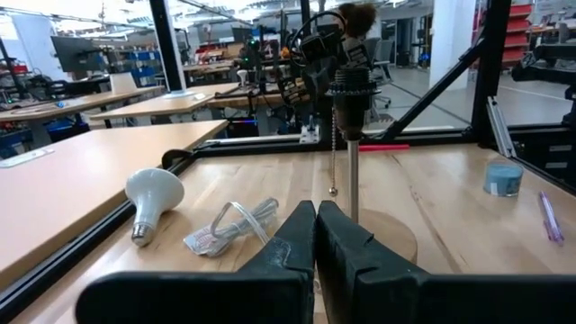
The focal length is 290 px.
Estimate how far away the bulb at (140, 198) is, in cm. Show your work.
Physical size ≈ 7.4 cm
Endpoints: (125, 187), (160, 213)
Size in the image = √((160 - 125)² + (213 - 187)²) = 44 px
Distance from the camera = focal length × physical size / size in the image = 290 × 7.4 / 44 = 48.8 cm
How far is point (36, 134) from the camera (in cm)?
261.7
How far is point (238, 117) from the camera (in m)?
2.66
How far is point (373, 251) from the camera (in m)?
0.07
